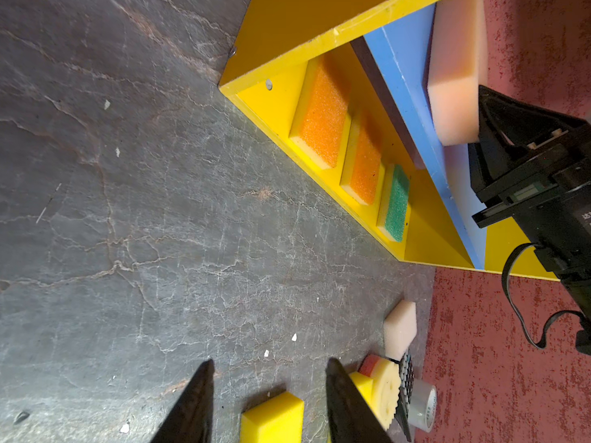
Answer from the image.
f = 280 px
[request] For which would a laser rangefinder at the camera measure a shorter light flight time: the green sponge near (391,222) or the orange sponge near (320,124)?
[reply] the orange sponge
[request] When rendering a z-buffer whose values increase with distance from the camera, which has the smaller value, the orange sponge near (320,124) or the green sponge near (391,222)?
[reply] the orange sponge
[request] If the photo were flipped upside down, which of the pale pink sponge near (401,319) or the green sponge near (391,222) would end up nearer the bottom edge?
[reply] the green sponge
